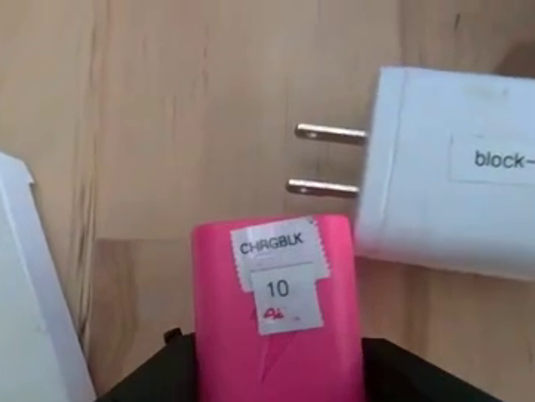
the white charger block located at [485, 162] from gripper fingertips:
57 mm
